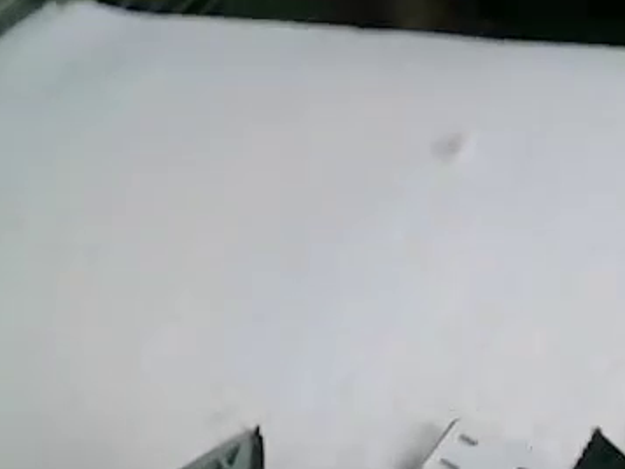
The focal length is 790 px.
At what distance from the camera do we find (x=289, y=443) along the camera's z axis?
0.282m

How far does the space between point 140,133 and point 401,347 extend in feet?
0.697

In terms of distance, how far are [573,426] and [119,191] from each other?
24.9 centimetres

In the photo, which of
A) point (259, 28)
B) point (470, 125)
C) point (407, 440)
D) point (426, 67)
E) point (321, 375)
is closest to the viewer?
point (407, 440)

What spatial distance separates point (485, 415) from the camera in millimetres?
282

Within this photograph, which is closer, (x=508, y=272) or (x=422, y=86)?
(x=508, y=272)

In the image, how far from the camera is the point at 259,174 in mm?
405

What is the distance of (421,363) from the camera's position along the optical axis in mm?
303

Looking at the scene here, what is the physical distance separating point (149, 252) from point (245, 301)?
60 mm

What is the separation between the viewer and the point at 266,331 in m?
0.324

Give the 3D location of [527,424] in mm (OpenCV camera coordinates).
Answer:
(76, 67, 277)

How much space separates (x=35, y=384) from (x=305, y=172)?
165 mm

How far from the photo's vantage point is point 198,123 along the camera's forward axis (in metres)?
0.445

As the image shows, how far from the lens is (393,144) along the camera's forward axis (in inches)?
16.12

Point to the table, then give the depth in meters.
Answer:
[188, 230], 0.379 meters

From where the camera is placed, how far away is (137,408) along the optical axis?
30.3 cm

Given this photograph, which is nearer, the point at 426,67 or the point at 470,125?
the point at 470,125

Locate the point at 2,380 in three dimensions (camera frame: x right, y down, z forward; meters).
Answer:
(-0.127, 0.060, 0.322)
